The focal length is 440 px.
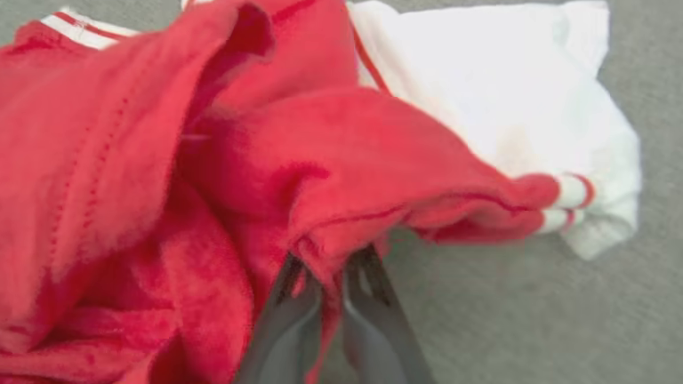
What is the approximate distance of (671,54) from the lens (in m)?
0.20

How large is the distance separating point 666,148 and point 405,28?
0.12m

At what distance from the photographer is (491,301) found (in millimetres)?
161

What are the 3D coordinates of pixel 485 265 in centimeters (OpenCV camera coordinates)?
(5.4, 2.8, 16.5)

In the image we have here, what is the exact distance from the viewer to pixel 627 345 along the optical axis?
0.15 metres

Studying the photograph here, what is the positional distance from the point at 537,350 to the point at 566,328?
0.01m

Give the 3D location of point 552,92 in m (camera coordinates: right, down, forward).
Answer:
(0.086, -0.041, 0.181)

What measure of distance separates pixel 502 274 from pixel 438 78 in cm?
8.5

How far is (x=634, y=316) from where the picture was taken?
158 millimetres

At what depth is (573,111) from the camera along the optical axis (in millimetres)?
174

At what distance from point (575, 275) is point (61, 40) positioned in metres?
0.25

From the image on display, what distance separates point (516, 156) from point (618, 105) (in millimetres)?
59

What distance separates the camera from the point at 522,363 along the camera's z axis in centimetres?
15.3

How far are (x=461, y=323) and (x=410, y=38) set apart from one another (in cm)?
12.2

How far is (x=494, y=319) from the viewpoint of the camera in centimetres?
15.9

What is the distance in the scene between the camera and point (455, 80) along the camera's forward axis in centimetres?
18.7

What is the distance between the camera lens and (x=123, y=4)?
218 mm

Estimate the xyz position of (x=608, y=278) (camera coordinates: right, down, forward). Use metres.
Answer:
(0.100, 0.032, 0.163)
